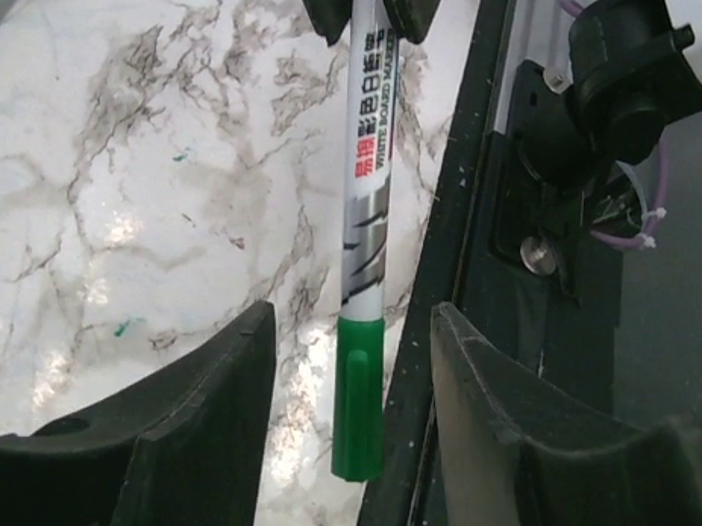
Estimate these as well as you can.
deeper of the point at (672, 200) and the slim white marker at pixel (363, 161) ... The point at (672, 200).
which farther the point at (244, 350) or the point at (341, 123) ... The point at (341, 123).
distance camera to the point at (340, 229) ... 14 inches.
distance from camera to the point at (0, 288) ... 11 inches.
